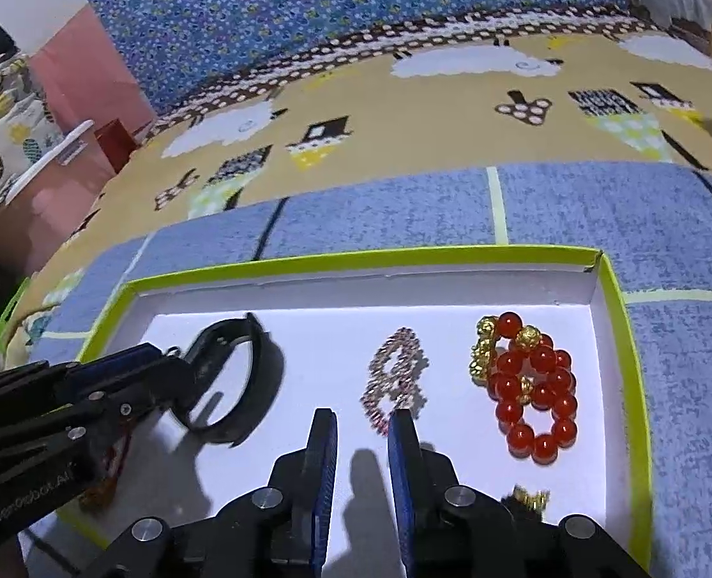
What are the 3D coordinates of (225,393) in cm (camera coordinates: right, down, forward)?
(-6.6, 5.2, 18.6)

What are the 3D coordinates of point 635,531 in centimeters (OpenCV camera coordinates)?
(8.0, 6.6, 7.4)

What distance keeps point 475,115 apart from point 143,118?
1288 millimetres

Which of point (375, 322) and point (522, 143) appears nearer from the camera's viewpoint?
point (375, 322)

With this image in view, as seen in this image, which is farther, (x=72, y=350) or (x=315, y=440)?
(x=72, y=350)

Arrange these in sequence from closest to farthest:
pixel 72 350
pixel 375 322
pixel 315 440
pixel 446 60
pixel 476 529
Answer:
pixel 476 529, pixel 315 440, pixel 375 322, pixel 72 350, pixel 446 60

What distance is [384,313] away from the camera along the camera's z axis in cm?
18.9

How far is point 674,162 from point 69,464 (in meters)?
0.507

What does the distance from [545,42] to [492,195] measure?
770 millimetres

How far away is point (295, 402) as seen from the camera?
0.555 ft

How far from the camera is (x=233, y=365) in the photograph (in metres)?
0.197

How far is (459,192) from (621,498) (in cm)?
19.3

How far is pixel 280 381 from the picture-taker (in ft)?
0.590

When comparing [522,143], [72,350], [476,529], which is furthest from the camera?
[522,143]

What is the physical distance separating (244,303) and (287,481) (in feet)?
0.491

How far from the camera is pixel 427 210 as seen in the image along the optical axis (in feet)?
0.761

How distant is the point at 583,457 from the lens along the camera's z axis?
0.114 metres

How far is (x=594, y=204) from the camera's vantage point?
0.642ft

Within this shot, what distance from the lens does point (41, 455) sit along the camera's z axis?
0.079 meters

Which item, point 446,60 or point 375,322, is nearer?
point 375,322

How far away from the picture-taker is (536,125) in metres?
0.413

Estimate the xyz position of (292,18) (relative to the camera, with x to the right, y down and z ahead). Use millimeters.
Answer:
(-194, -844, 995)

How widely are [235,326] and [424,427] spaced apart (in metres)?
0.110
